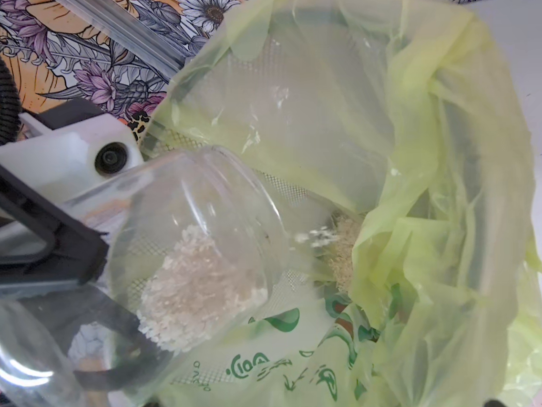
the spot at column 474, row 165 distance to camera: 11 cm.
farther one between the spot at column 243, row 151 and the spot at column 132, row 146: The spot at column 243, row 151.
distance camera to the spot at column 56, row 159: 20 cm.
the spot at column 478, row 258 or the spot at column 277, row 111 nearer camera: The spot at column 478, row 258.
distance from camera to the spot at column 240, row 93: 22 cm.
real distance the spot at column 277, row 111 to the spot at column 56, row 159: 13 cm.
